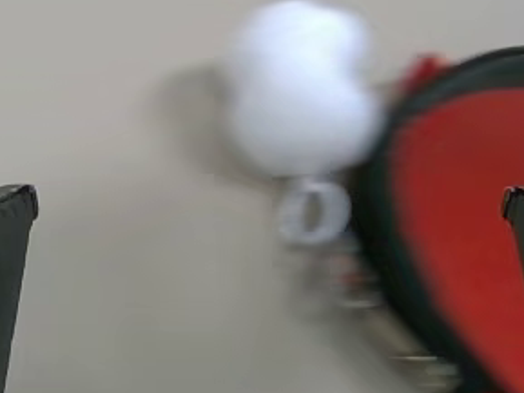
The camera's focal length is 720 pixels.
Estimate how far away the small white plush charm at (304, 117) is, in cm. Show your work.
Physical size ≈ 8.7 cm
Endpoints: (285, 0), (326, 241)
Size in the image = √((326 − 285)² + (241 − 0)²) = 244 px
Depth = focal length × physical size / size in the image = 720 × 8.7 / 244 = 25.7 cm
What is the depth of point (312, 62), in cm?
24.2
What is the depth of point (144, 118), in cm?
27.4
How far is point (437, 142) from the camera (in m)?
0.26
